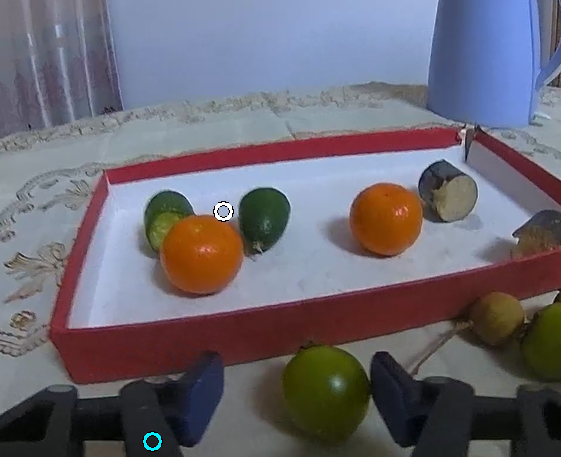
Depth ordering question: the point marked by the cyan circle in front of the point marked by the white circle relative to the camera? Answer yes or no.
Yes.
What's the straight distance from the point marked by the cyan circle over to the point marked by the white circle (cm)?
25 cm.
